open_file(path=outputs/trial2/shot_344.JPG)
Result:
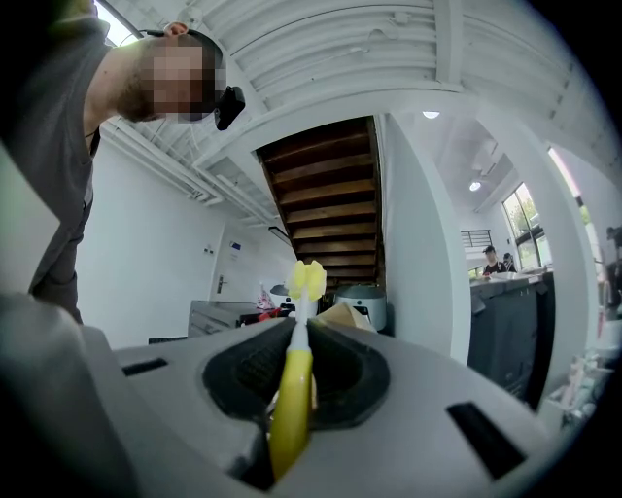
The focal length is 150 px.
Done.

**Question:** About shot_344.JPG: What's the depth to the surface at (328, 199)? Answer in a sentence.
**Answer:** In camera coordinates, the surface at (328, 199) has a depth of 5.5 ft.

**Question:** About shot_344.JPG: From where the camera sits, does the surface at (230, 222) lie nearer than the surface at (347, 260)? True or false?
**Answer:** false

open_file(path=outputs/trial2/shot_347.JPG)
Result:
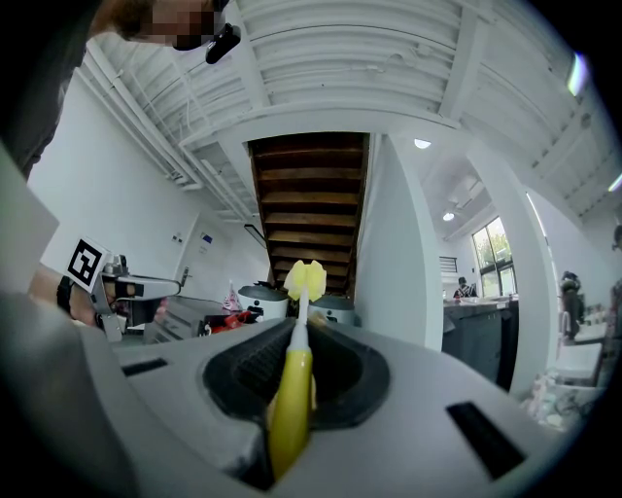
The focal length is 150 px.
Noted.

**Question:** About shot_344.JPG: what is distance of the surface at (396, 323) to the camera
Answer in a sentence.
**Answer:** The surface at (396, 323) lies at roughly 4.3 ft from the camera.

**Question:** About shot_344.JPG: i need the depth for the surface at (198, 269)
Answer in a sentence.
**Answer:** The z-distance from the camera to the surface at (198, 269) is 6.6 ft.

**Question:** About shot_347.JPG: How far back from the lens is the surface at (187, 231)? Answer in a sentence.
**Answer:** From the look of it, the surface at (187, 231) is 6.6 ft from the camera.

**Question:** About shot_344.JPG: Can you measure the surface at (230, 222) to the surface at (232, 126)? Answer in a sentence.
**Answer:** A string stretched from the surface at (230, 222) to the surface at (232, 126) would measure 5.8 ft.

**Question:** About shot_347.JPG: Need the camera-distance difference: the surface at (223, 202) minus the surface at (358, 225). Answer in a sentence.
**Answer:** Behind the surface at (358, 225), at a greater camera distance, sits the surface at (223, 202), by 2.1 ft.

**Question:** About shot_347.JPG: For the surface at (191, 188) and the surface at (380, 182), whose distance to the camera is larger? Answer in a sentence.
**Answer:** Looking at the surface at (191, 188) and the surface at (380, 182), the one further back is the surface at (191, 188).

